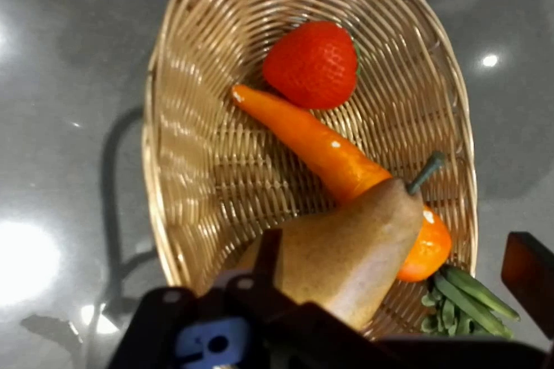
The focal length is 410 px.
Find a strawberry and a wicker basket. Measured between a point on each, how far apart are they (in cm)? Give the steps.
Strawberry: at (313, 64), depth ≈ 19.6 cm
Wicker basket: at (184, 141), depth ≈ 19.2 cm
Gap in the image plane ≈ 7.1 cm
Depth gap = 19.6 − 19.2 = 0.4 cm
Distance = √(gap in the image plane² + depth gap²) = √(7.1² + 0.4²) = 7.1 cm
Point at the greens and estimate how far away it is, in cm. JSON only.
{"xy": [465, 306], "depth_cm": 20.4}
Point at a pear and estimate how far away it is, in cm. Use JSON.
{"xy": [347, 242], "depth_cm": 16.4}
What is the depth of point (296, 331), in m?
0.09
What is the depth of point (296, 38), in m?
0.20
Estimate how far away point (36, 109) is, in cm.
19.5
